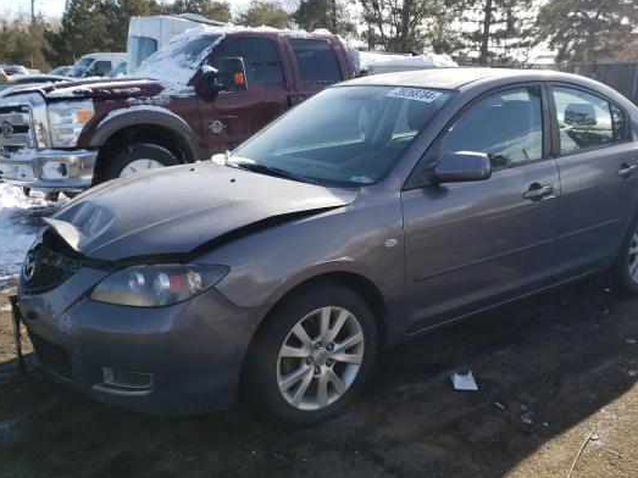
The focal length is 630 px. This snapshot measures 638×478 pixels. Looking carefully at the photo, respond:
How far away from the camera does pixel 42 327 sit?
9.83ft

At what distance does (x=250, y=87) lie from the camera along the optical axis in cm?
723

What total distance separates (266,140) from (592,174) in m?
2.20

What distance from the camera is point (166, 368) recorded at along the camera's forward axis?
2683mm

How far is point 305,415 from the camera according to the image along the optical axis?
10.1ft

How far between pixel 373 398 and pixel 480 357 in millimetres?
847

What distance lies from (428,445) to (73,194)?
19.1ft

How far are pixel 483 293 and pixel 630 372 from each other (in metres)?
1.00

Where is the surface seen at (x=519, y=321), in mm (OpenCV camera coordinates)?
(1430, 588, 4445)

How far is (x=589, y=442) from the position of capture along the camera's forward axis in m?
3.00

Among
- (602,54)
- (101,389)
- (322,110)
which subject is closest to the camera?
(101,389)

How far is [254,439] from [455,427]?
100cm

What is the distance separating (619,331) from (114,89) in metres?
5.25

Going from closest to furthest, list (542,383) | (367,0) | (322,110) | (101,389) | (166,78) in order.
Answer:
(101,389), (542,383), (322,110), (166,78), (367,0)

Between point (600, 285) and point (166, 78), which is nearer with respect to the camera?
point (600, 285)

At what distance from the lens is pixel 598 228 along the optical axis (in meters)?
4.31

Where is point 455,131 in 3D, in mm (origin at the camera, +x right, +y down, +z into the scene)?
(778, -614, 3566)

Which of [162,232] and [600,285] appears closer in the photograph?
[162,232]

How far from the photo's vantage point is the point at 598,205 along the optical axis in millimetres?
4255

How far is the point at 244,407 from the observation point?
3202 mm

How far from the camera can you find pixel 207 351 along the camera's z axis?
272 cm

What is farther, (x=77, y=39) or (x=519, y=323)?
(x=77, y=39)

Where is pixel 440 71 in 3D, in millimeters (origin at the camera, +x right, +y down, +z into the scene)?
(818, -1123, 4205)
